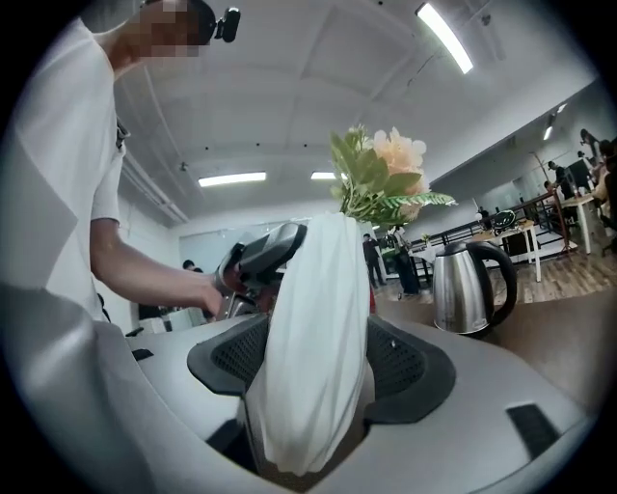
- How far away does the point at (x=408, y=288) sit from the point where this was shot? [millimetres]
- About 2292 mm.
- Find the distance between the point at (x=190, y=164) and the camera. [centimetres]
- Roughly 218.7 cm.
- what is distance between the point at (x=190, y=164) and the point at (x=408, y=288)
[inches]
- Roughly 189.3 in.
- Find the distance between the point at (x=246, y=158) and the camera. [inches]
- 102.5 in from the camera.
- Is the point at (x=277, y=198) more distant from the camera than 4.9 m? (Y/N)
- N
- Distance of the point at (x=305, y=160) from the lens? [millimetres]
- About 3101 mm.
